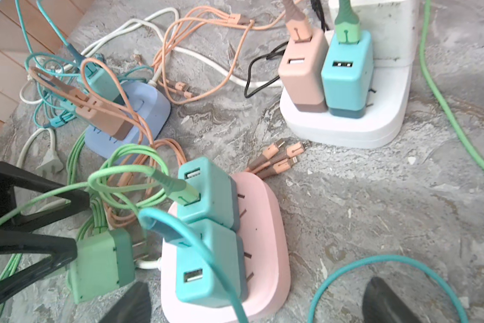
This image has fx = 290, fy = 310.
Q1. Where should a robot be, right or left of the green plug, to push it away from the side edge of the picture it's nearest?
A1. left

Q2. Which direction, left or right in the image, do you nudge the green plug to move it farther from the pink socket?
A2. left

